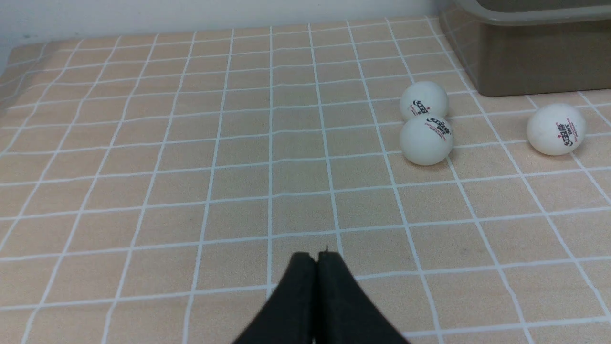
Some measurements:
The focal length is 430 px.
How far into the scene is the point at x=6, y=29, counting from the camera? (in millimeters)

It's roughly 554 millimeters from the lens.

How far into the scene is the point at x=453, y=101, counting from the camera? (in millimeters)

It's roughly 403 millimeters from the lens.

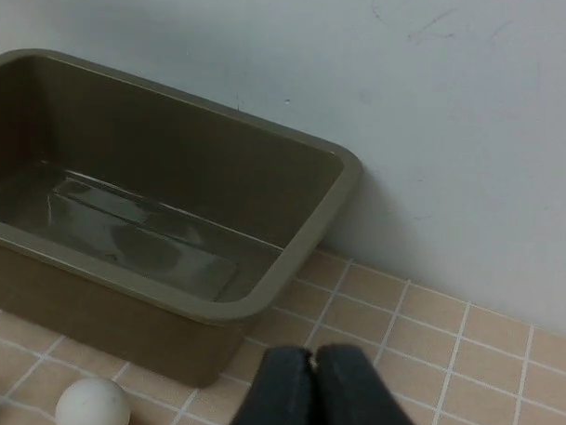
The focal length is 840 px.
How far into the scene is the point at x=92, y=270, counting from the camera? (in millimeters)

It's roughly 466 millimeters from the lens.

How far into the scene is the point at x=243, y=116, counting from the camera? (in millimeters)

It's roughly 639 millimeters from the lens.

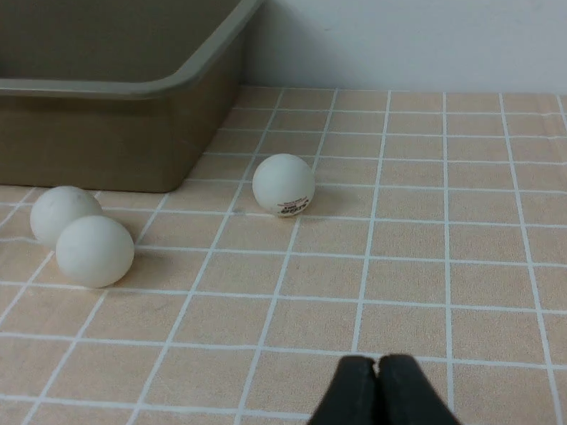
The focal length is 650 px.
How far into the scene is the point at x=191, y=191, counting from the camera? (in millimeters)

It's roughly 461 millimeters from the lens.

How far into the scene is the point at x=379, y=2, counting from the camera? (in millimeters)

It's roughly 544 millimeters from the lens.

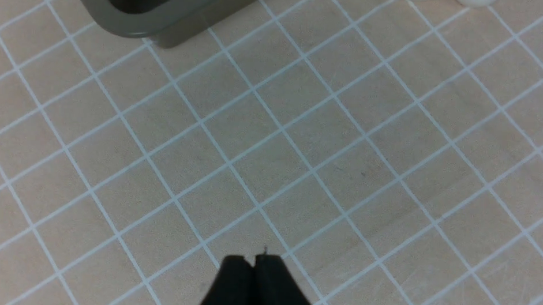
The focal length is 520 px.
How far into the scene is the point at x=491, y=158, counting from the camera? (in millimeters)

It's roughly 389 millimeters from the lens.

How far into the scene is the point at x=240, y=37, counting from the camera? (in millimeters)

It's roughly 412 millimeters from the lens.

